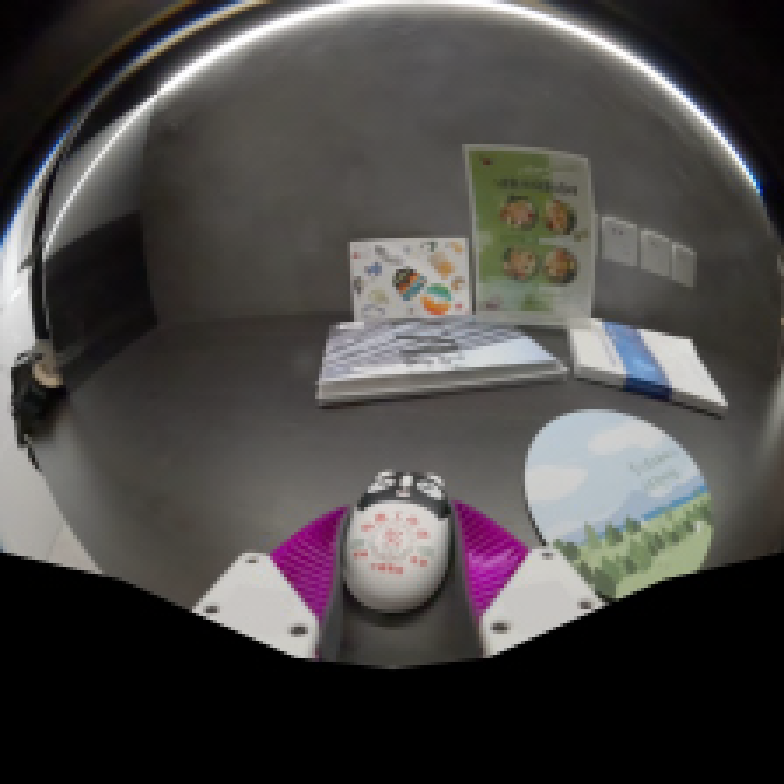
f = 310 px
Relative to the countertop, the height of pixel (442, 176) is 27.7cm.
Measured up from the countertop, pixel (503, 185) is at 25.3cm.
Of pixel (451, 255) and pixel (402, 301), pixel (402, 301) is lower.
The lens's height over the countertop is 18.2cm.
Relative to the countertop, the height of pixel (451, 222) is 18.4cm.
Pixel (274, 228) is 20.5cm above the countertop.
